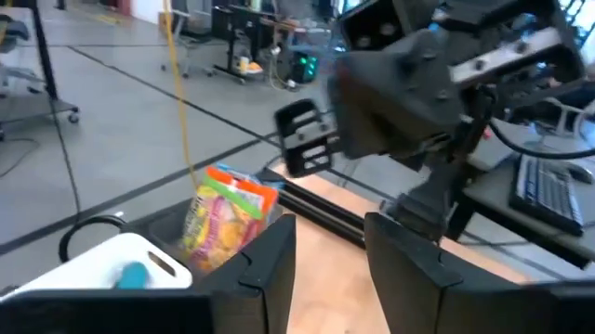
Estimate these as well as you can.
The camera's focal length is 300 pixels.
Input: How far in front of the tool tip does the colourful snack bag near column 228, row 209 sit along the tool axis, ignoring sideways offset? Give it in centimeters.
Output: 32.0 centimetres
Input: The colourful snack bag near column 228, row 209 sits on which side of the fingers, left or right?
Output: left
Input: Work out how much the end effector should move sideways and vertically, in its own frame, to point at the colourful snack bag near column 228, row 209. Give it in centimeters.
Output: left 12.2 centimetres / down 16.1 centimetres
